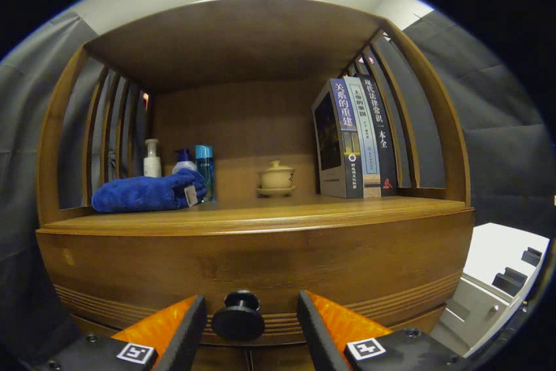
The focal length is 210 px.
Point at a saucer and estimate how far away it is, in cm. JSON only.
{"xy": [273, 191], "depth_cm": 47.1}
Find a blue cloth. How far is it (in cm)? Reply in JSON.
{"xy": [134, 194], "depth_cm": 31.3}
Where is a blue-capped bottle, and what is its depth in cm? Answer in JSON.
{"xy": [203, 153], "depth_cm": 48.7}
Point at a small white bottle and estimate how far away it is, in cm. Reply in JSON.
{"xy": [151, 160], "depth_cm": 49.9}
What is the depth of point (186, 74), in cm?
43.4
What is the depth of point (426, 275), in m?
0.17
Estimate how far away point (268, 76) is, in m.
0.49
